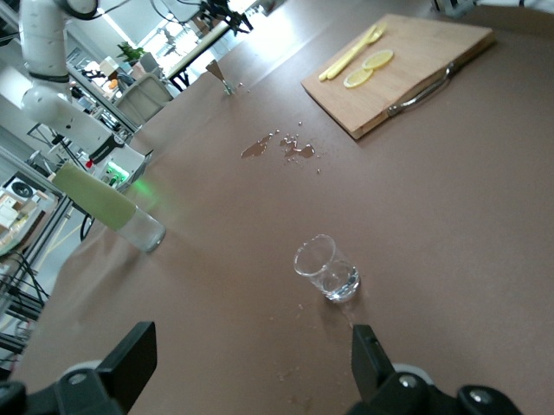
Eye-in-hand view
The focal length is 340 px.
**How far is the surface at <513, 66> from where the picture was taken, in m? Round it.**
Estimated at 0.42 m.

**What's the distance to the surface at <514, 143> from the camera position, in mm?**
348 mm from the camera.

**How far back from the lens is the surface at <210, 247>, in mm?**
The depth is 581 mm.

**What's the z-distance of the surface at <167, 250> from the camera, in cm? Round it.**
About 68 cm.

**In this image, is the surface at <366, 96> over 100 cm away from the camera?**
no

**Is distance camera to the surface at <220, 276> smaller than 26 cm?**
no

